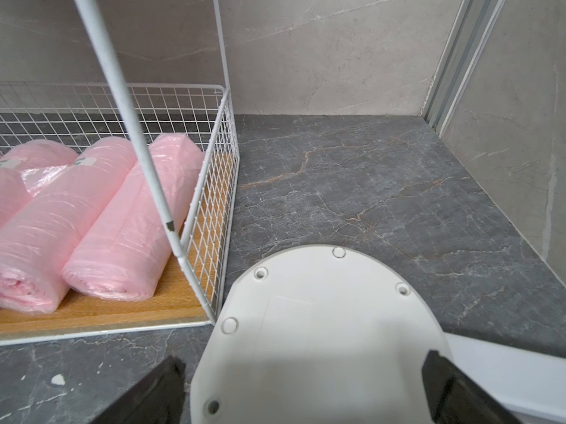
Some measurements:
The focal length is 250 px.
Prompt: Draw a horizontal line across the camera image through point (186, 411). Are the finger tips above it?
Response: yes

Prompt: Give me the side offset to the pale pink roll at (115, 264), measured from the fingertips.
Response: 120 millimetres left

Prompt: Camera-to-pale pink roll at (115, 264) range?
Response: around 153 millimetres

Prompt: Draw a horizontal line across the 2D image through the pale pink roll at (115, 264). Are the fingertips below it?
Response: yes

